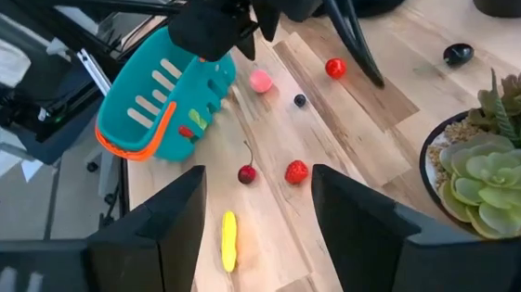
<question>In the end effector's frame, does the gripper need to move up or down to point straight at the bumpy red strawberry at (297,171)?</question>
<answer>Go down.</answer>
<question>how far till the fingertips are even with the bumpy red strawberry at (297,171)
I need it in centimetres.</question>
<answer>Around 19.9 centimetres forward.</answer>
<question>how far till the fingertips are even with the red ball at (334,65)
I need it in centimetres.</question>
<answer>Around 28.6 centimetres forward.</answer>
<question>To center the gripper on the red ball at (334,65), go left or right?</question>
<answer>Hmm, right.</answer>
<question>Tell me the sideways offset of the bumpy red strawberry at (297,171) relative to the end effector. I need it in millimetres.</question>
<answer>Around 59 millimetres to the right.</answer>
